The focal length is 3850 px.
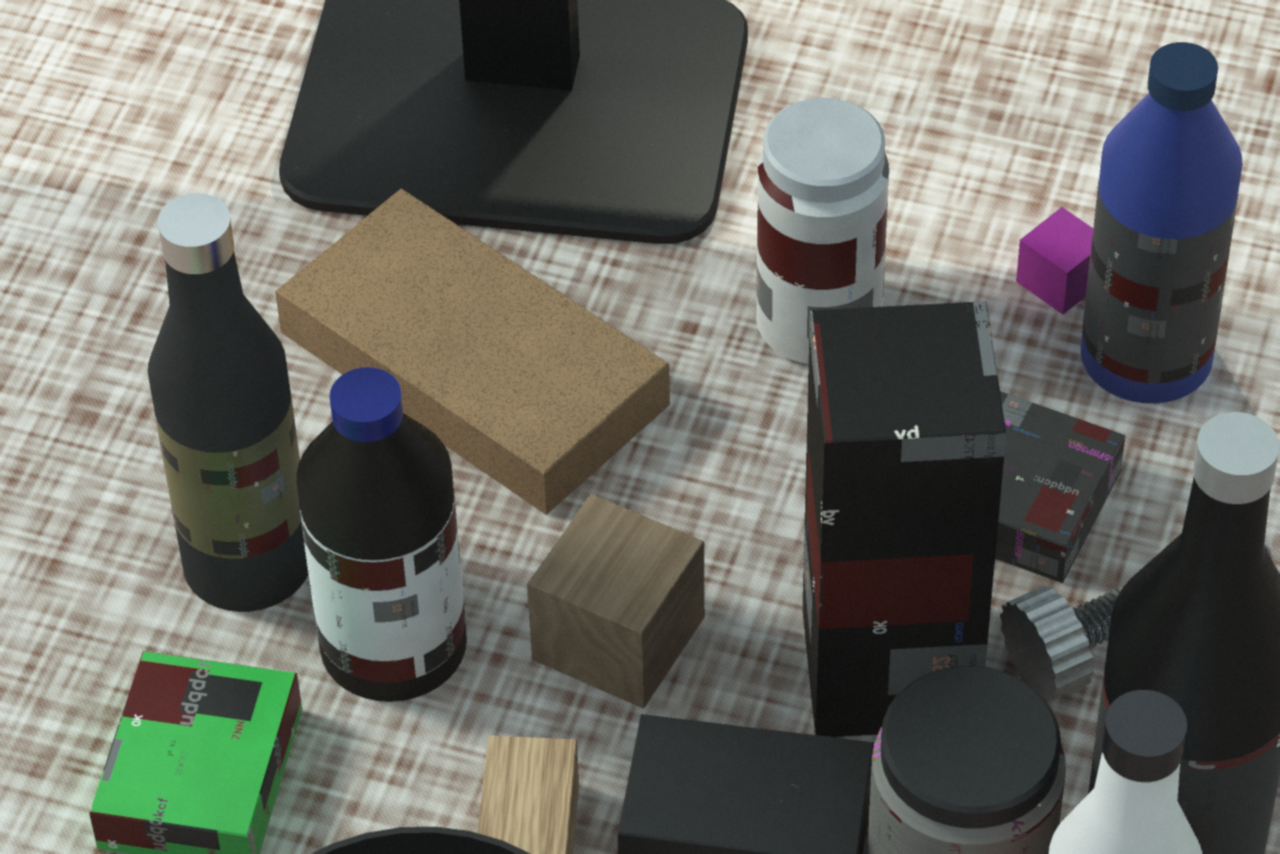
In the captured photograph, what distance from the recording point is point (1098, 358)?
5.949 feet

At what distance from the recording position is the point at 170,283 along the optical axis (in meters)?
1.609

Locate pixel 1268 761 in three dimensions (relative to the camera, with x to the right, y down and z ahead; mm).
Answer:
(249, 133, 1526)

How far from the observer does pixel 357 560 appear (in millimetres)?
1637

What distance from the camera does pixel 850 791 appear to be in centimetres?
163.2

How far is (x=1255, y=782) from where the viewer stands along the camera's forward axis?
1.531 metres

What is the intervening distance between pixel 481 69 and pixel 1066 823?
61.3 centimetres

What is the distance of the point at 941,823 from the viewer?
1.556m

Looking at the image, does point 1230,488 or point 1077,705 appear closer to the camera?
point 1230,488

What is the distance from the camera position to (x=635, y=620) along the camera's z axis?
1.671 m

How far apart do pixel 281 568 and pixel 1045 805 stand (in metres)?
0.379

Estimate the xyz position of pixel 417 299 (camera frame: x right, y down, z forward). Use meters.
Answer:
(-0.106, -0.061, 1.826)

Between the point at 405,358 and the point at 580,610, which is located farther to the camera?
the point at 405,358

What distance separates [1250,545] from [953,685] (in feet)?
0.605

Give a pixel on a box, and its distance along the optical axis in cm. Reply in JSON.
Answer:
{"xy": [897, 502], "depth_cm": 157.2}

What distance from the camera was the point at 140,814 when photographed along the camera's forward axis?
164.6 centimetres

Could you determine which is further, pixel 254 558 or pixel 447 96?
pixel 447 96

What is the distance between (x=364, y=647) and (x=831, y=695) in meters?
0.206
